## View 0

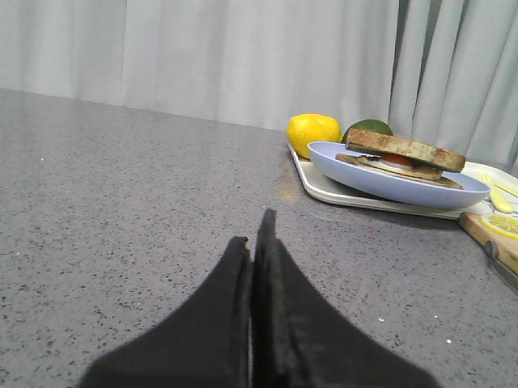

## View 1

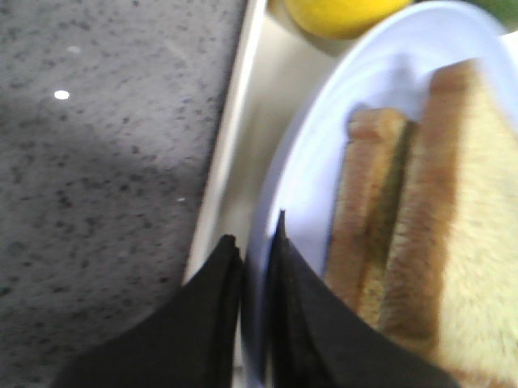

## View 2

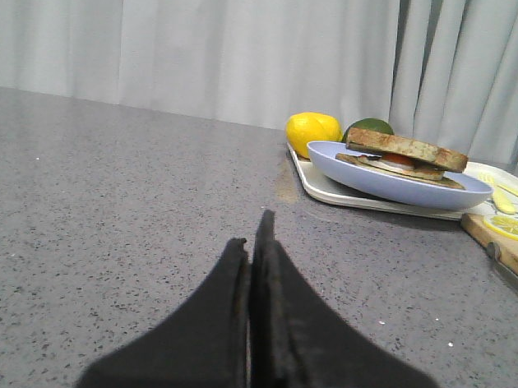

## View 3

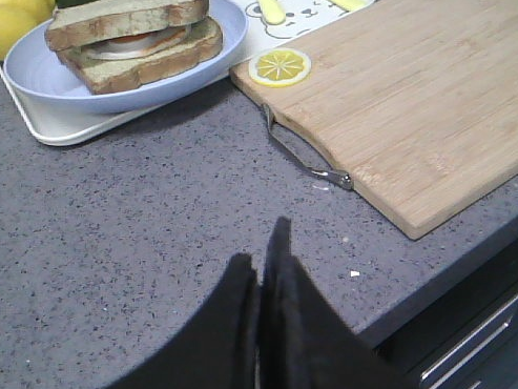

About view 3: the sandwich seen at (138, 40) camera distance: 44.9 cm
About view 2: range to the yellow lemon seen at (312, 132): 57.6 cm
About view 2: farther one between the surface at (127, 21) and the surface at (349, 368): the surface at (127, 21)
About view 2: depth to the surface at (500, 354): 26.6 cm
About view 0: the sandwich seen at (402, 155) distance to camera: 46.1 cm
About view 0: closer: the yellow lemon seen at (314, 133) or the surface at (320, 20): the yellow lemon seen at (314, 133)
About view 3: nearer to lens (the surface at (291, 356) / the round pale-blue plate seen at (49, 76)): the surface at (291, 356)
